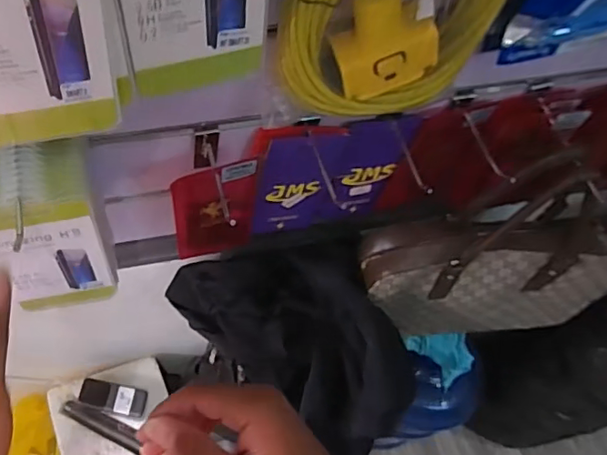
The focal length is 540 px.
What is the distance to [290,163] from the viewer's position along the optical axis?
56.5 centimetres

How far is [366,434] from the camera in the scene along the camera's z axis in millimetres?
811

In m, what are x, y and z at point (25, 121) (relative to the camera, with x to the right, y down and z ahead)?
(-0.214, -0.081, 0.387)

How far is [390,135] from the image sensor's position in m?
0.586

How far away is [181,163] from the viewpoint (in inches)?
21.26

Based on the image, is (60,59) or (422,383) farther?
(422,383)

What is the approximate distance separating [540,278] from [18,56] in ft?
2.238

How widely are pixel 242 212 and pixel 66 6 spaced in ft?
1.147

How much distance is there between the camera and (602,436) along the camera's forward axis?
1560 mm

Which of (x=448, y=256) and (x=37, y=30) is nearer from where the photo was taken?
(x=37, y=30)

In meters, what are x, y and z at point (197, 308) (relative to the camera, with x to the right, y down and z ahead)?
(-0.151, 0.114, 0.739)

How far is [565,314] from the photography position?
87.9 cm

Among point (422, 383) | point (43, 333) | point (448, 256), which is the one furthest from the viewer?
point (422, 383)

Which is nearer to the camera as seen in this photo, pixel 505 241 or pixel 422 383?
pixel 505 241

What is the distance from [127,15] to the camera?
308mm

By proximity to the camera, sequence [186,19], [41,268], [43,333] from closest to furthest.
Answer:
[186,19] → [41,268] → [43,333]

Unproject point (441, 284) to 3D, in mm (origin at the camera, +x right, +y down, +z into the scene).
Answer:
(170, 75, 741)

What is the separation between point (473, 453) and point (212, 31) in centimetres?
140.7

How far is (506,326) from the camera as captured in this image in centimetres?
91.1

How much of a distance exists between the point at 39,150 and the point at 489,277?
1.882ft

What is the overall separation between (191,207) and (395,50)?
0.246m

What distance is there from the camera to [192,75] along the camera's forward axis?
37.2 centimetres

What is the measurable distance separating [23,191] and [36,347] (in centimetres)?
74.6
